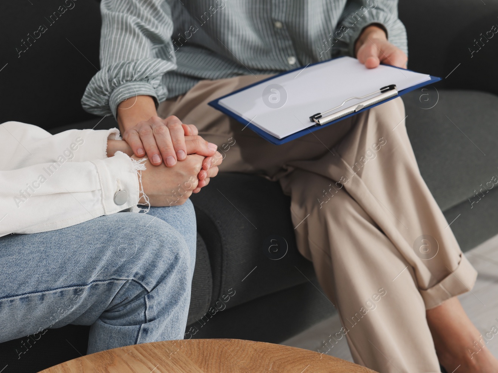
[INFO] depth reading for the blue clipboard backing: 79.7 cm
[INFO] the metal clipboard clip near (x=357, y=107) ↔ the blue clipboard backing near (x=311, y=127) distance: 7.2 cm
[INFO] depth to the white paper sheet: 87.5 cm
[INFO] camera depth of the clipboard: 81.0 cm
